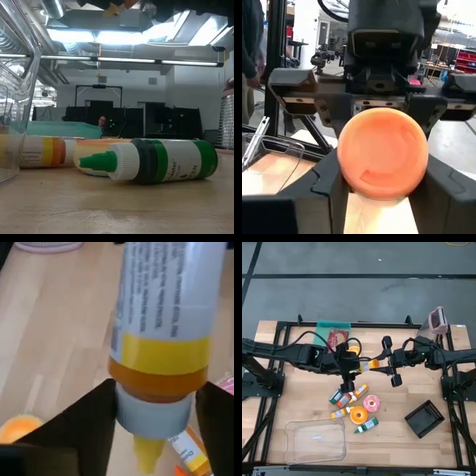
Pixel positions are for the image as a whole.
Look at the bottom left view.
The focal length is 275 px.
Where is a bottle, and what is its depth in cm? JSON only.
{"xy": [170, 298], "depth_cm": 7.9}
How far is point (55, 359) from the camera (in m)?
0.429
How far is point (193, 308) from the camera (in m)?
0.081
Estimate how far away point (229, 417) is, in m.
0.075
